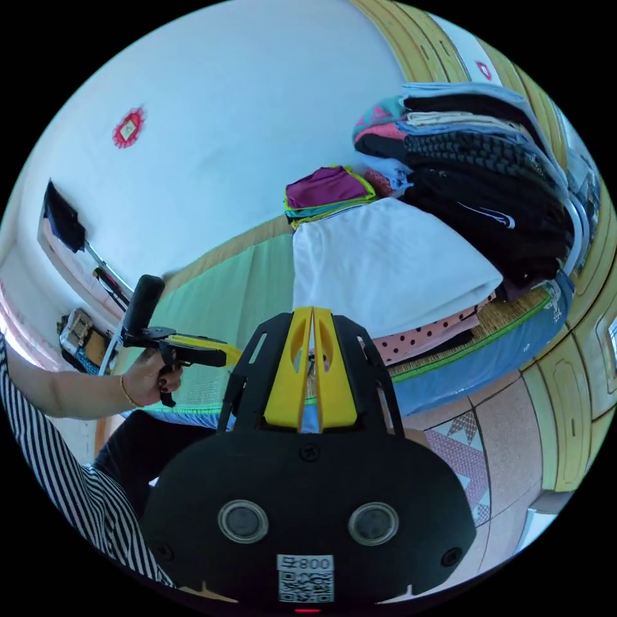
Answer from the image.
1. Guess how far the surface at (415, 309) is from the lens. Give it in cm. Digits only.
28.4
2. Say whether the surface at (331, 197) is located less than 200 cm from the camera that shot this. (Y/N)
Y.
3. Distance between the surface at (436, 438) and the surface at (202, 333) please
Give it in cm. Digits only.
128.4
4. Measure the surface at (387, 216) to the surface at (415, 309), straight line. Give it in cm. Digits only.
31.5
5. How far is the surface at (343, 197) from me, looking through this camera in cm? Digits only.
69.3
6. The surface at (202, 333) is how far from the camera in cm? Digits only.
83.8
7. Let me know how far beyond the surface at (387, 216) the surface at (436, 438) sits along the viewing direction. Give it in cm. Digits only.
17.1
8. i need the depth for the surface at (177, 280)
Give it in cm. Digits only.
141.2
